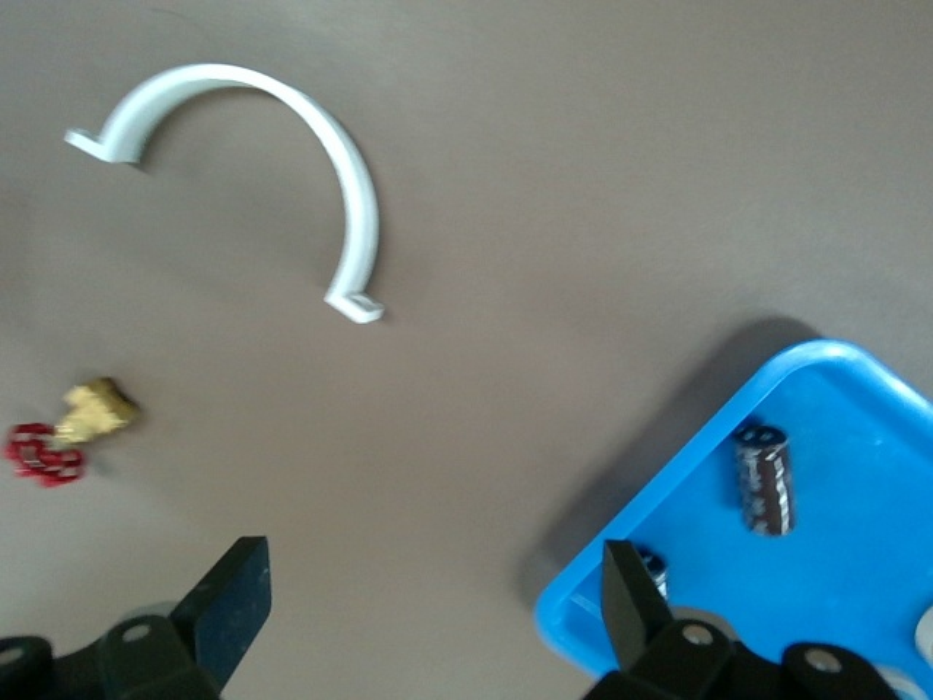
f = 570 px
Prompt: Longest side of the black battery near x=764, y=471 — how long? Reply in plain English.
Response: The overall length of the black battery near x=764, y=471 works out to 6.5 cm.

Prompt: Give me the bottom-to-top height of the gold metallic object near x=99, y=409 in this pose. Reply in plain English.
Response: In this pose, the height of the gold metallic object near x=99, y=409 is 2.7 cm.

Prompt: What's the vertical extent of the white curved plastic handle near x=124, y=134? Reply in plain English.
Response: In this pose, the height of the white curved plastic handle near x=124, y=134 is 2.7 cm.

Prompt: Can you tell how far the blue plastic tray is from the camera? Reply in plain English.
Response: From the lens, the blue plastic tray is about 36.6 cm away.

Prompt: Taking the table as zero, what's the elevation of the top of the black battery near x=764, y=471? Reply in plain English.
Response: The top of the black battery near x=764, y=471 is 3.4 cm above the table.

